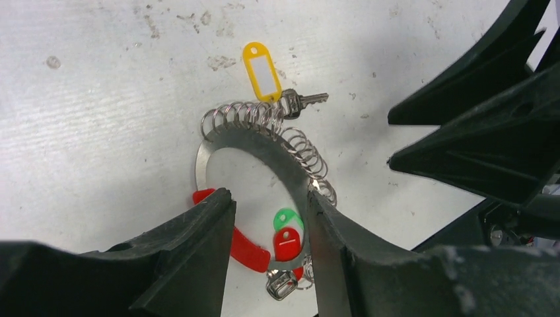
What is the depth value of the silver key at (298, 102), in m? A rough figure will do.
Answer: 0.24 m.
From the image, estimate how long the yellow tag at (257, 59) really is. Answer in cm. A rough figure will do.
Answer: 5 cm.
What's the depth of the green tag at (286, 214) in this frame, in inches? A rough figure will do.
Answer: 9 in.
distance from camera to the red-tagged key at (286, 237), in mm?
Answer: 234 mm.
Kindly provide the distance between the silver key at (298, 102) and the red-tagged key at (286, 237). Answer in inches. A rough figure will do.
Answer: 4 in.
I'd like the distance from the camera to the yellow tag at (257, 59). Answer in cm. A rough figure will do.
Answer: 22 cm.
